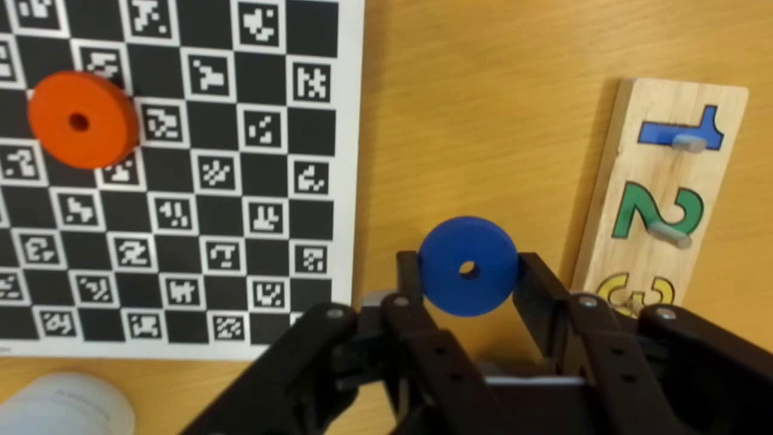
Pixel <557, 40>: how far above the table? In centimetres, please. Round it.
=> 0 cm
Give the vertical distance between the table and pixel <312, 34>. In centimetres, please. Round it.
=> 2 cm
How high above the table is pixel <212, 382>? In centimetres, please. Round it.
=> 0 cm
